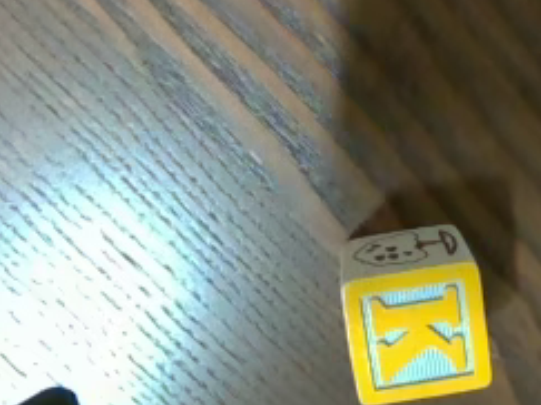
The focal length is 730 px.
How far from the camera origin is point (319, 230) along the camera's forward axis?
0.595 feet

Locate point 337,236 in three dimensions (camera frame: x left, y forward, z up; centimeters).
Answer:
(-1.7, 18.1, -0.9)

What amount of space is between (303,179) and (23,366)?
0.284 ft

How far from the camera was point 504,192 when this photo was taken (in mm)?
174

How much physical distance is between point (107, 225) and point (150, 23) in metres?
0.05

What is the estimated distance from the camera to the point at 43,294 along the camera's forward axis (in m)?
0.19

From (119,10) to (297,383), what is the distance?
0.10m

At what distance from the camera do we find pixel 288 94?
174mm

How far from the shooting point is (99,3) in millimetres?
173

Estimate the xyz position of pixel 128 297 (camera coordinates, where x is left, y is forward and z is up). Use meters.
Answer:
(0.034, 0.190, -0.023)

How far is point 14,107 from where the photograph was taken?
0.18 metres

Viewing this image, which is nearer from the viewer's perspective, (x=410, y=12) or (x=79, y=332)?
(x=410, y=12)

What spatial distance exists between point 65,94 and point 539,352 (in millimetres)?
135

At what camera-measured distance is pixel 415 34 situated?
0.17 metres

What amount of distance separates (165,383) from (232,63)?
0.277 ft

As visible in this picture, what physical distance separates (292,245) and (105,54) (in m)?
0.06

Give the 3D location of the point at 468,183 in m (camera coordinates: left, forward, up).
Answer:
(-0.049, 0.175, 0.005)

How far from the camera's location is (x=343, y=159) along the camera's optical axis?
176 mm

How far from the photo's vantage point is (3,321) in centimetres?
19.5

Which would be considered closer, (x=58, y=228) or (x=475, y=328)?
(x=475, y=328)

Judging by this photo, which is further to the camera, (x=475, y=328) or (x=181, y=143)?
(x=181, y=143)
